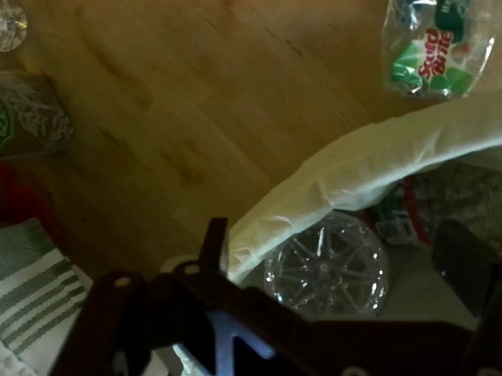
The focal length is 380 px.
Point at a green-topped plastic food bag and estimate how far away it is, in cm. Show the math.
Pixel: (436, 30)
Opposite edges: (383, 49), (491, 49)
Size in pixels = 491 - 383 = 108 px
True size ~ 8.5 cm
Distance from the camera = focal length * true size / size in pixels = 380 * 8.5 / 108 = 29.9 cm
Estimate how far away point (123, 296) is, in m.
0.101
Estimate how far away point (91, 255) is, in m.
0.496
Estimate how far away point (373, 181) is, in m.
0.160
